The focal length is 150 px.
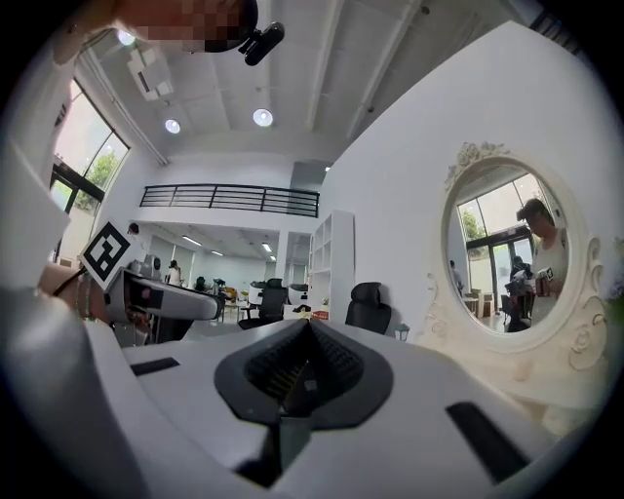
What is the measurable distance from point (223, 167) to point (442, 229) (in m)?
5.623

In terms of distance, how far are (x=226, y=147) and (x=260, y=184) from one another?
6.865ft

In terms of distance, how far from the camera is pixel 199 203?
357.9cm

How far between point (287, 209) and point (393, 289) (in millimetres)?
3687

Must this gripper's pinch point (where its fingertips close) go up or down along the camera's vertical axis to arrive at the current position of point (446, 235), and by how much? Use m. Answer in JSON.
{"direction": "up", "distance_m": 0.099}

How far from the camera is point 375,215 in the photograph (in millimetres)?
1170

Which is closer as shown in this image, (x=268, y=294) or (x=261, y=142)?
(x=268, y=294)

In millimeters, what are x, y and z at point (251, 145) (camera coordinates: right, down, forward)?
(-2138, -3513, 4305)

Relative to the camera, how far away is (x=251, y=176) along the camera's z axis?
13.907 ft

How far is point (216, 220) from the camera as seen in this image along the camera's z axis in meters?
3.505

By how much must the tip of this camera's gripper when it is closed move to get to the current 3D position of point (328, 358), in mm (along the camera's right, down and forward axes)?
(17, 18, -27)

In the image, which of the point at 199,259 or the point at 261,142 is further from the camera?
the point at 199,259

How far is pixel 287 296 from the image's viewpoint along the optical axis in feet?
8.203

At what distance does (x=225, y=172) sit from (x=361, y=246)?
15.939 feet

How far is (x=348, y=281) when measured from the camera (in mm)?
1409

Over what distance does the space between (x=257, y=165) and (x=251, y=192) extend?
1205 millimetres

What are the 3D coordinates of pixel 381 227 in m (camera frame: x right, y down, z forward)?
(0.539, -0.146, 1.074)

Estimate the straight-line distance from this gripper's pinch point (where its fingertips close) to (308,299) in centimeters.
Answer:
220.2

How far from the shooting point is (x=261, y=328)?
88mm

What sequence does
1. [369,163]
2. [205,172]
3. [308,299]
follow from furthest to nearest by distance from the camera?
[205,172] → [308,299] → [369,163]

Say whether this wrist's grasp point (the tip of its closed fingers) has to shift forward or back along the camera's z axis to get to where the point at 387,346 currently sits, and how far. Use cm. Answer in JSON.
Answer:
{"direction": "back", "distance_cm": 4.4}

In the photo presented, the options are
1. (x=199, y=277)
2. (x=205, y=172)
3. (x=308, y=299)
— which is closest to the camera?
(x=308, y=299)

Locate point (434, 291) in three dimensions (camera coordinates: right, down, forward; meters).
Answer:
(0.505, 0.189, 0.491)

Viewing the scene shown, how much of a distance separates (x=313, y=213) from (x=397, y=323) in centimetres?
370.2

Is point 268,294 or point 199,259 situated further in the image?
point 199,259

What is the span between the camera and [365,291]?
1003 millimetres

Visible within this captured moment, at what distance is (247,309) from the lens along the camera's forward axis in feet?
7.287
